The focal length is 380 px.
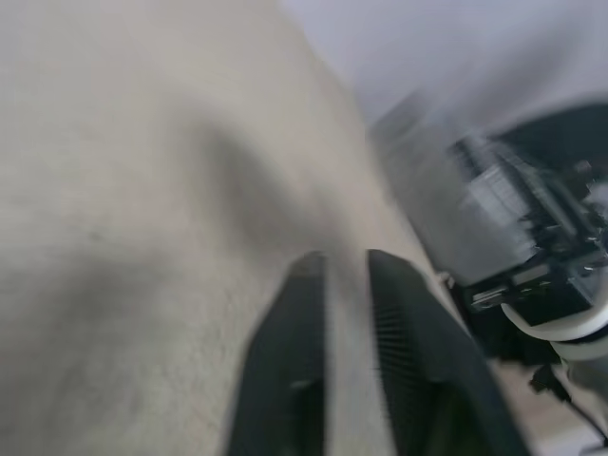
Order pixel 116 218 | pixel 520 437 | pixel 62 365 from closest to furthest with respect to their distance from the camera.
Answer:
pixel 520 437
pixel 62 365
pixel 116 218

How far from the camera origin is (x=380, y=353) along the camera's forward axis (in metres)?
0.077

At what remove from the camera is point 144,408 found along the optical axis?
0.126 meters

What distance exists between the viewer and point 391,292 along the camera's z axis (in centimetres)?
7.7

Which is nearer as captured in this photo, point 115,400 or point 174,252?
point 115,400

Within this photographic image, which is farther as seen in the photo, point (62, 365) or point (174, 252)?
point (174, 252)

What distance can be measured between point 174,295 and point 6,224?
0.212ft

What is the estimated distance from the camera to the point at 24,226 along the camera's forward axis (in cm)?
12.6

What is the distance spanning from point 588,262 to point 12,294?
0.752ft

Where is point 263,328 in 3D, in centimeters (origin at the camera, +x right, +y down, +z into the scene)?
(-0.8, 1.9, 7.1)

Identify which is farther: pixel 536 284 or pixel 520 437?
pixel 536 284

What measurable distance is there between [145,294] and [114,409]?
1.75 inches

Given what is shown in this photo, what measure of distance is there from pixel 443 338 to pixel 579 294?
156 mm

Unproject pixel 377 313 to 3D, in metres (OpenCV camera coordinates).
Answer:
(0.016, 0.018, 0.081)

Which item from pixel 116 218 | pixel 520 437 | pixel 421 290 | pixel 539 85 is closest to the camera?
pixel 520 437

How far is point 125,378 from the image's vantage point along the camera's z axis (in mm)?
125

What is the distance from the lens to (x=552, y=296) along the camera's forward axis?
7.16 inches

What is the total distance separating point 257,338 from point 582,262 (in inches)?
6.77

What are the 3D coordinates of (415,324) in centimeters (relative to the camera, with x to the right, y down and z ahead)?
(2.0, 1.7, 6.8)

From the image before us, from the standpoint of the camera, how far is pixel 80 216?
0.145 metres

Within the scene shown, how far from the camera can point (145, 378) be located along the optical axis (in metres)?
0.131

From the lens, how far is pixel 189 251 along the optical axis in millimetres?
182

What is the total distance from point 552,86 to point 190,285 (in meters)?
1.043
